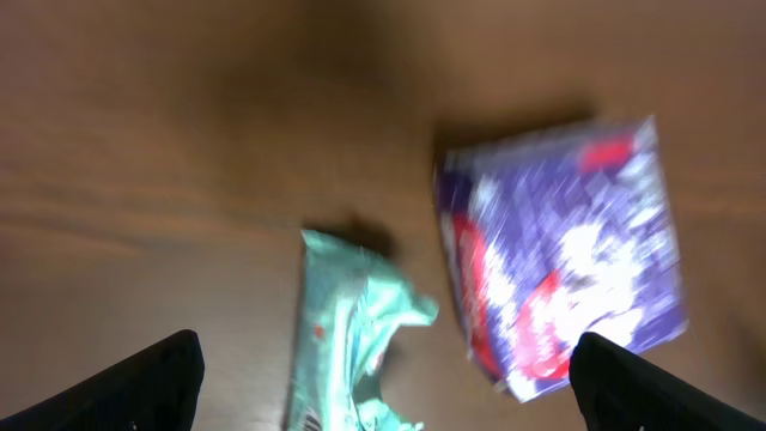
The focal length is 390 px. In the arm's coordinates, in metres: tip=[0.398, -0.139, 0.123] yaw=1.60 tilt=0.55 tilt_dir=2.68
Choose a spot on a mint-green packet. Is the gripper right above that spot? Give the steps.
Mint-green packet: pixel (363, 301)
Spot straight below the gripper: (325, 286)
Error right in the image ≈ 0.017 m
Error up in the image ≈ -0.006 m
Image right, in the arm's axes = (cos(yaw), sin(yaw)) = (cos(1.60), sin(1.60)) = (-0.029, 1.000)
Image up, in the arm's axes = (-sin(yaw), cos(yaw)) = (-1.000, -0.029)
Move = error right × image right + error up × image up = 0.017 × (-0.029, 1.000) + (-0.006) × (-1.000, -0.029) = (0.006, 0.017) m
Goal = tip + move = (0.398, -0.139) + (0.006, 0.017) = (0.404, -0.122) m
Distance to move = √(0.006² + 0.017²) = 0.018 m
Lined up (within 0.02 m)? 0.018 < 0.02, so yes
